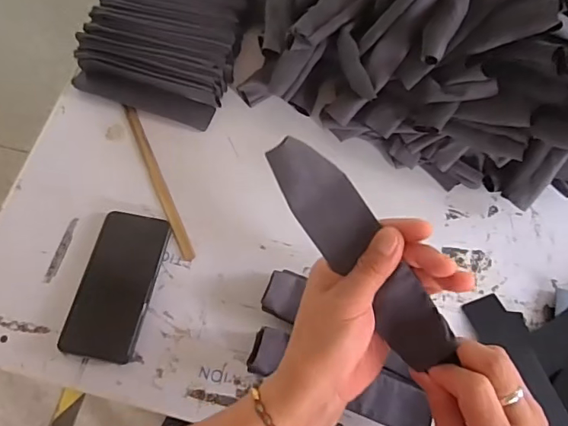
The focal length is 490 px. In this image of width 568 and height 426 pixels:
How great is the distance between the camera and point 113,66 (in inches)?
25.22

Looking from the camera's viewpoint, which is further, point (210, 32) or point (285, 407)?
point (210, 32)

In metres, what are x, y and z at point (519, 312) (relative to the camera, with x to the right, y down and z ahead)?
(0.270, 0.114, 0.564)

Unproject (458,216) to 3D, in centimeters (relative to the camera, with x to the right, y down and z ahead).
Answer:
(21.7, 0.4, 61.2)

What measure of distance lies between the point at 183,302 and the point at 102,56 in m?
0.34

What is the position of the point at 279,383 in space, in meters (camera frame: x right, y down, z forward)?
(-0.003, 0.115, 0.331)

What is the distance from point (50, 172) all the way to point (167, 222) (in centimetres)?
16.2

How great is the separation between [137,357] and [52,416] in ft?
2.90

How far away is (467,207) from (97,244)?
45.0 cm

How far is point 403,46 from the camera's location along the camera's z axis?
1.820 ft

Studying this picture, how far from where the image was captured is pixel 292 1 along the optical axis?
2.120 feet

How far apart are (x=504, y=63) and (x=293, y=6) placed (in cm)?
27.7

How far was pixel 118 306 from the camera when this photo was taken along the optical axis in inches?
21.08

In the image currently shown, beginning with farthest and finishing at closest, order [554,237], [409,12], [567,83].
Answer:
[554,237]
[409,12]
[567,83]

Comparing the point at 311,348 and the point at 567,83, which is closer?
the point at 311,348

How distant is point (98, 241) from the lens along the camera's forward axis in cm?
57.3

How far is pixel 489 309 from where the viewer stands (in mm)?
564

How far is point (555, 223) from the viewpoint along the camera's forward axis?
1.984 feet

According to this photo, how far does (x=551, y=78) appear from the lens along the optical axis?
0.49 meters

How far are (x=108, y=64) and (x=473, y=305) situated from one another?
54.4 centimetres

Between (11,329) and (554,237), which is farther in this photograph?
(554,237)

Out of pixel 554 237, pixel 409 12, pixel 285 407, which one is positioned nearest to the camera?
pixel 285 407

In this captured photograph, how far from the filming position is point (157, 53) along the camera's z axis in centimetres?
63.2
